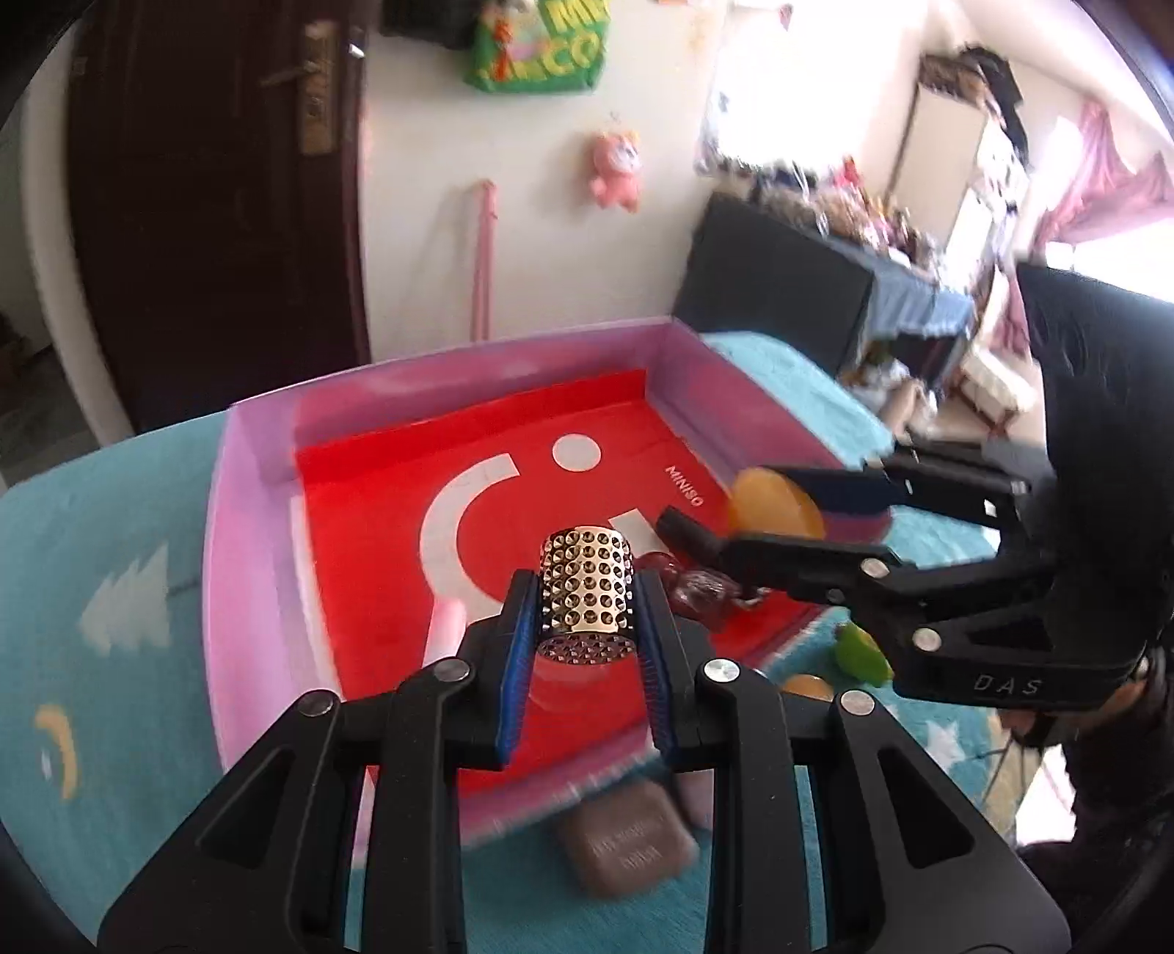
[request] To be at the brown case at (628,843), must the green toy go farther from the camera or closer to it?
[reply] Closer.
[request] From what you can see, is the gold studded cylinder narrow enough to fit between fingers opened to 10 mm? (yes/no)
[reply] No.
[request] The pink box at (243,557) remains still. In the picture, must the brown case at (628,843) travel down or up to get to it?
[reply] Up.
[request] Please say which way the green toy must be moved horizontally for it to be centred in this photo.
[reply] Left.
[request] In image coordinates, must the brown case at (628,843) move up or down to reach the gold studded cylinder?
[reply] Up.
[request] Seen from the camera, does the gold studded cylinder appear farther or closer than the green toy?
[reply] Closer.
